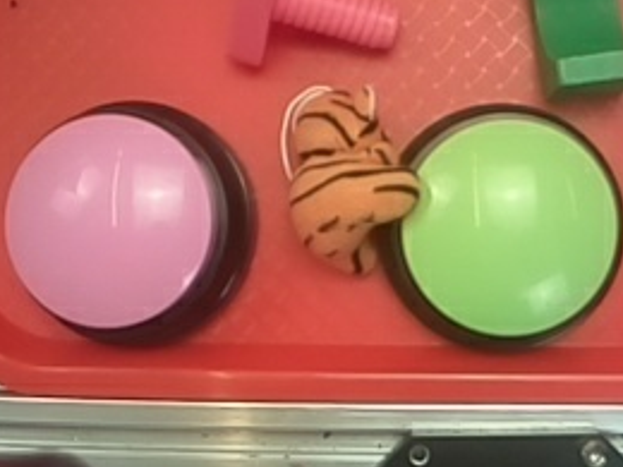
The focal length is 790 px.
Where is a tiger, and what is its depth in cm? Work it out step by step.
Location: (351, 180)
Endpoints: (291, 205), (396, 152)
Size in pixels = √((396 - 291)² + (205 - 152)²) = 118 px
Actual size ≈ 3.9 cm
Distance = focal length × actual size / size in pixels = 790 × 3.9 / 118 = 26.1 cm
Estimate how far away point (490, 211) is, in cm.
25.5
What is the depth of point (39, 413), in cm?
27.8
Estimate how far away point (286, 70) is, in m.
0.291
